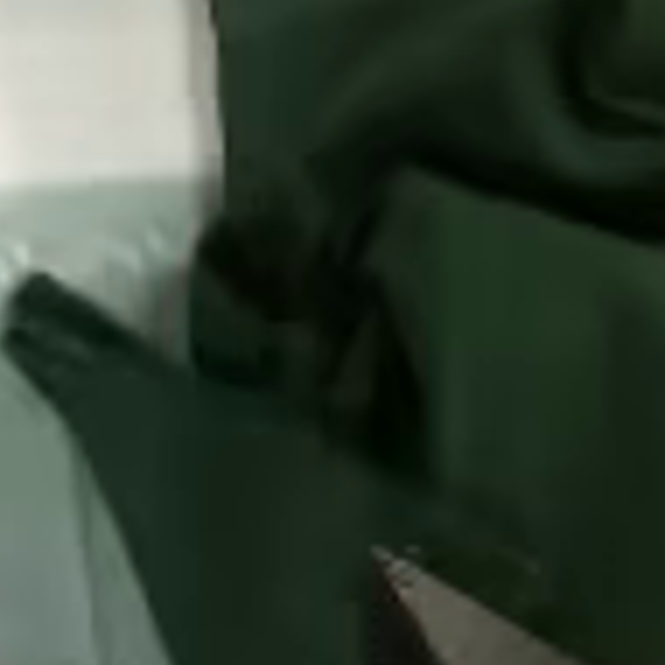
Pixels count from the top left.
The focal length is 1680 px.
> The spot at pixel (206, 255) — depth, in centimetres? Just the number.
40.5
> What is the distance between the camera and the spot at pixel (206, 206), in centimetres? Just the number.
41.1
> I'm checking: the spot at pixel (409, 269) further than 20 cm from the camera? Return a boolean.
true
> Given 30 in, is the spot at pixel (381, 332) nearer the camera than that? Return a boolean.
true
